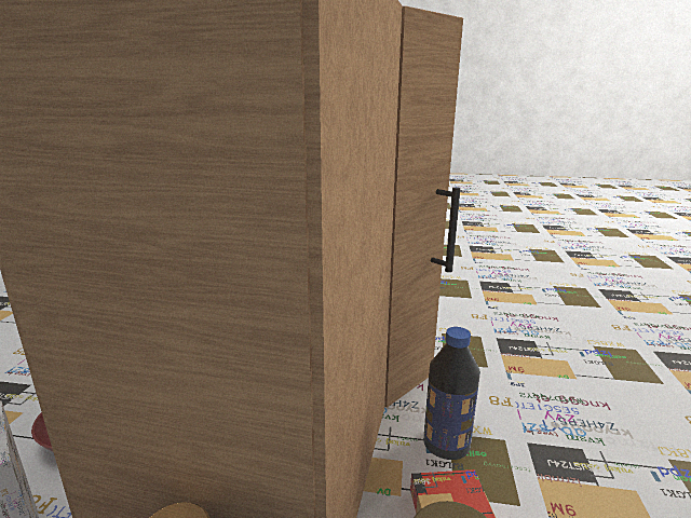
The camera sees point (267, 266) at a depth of 28.5cm.
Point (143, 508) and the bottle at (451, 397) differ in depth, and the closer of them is point (143, 508).
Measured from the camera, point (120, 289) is 32.2cm away.
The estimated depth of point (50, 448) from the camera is 55.7cm.
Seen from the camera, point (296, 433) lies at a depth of 32.8cm.
